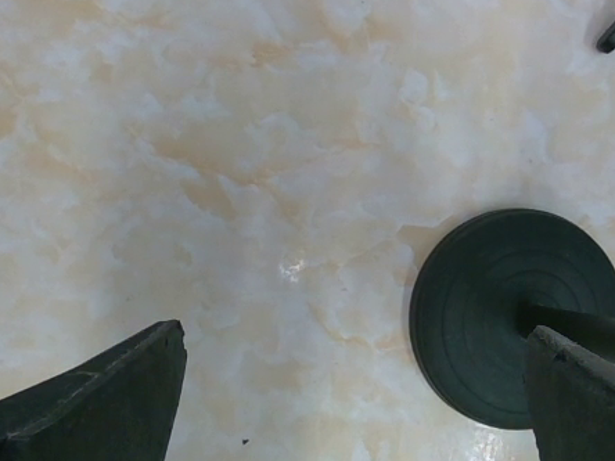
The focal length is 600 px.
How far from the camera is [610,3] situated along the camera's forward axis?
30.6cm

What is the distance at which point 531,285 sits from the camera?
28.0 cm

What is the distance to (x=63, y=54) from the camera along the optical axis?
0.929 ft

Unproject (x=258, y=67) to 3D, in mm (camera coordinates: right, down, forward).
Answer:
(-23, -77, 290)

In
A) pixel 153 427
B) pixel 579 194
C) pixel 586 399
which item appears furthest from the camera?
pixel 579 194

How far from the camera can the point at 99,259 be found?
28.1cm

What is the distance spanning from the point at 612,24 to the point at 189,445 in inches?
11.55

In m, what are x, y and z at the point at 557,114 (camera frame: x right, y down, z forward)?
(0.128, -0.060, 0.302)

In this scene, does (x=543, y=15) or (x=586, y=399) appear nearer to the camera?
(x=586, y=399)

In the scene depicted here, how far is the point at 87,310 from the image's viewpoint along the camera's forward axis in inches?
11.02

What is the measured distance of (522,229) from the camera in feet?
0.93

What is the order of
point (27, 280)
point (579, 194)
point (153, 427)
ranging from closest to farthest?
point (153, 427), point (27, 280), point (579, 194)

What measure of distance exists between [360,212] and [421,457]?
12.6cm

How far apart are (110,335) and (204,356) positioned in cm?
4.4

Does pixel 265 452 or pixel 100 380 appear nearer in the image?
pixel 100 380

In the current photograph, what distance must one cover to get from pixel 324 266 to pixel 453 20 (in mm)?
138

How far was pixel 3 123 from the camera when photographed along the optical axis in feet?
0.92

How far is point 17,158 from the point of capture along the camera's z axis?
28.0cm

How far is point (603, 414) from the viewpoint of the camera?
0.313 feet

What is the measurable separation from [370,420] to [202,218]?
12.7cm

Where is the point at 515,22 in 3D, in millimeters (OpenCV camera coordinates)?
(106, -105, 301)

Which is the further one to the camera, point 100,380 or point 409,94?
point 409,94

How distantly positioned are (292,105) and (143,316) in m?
0.12
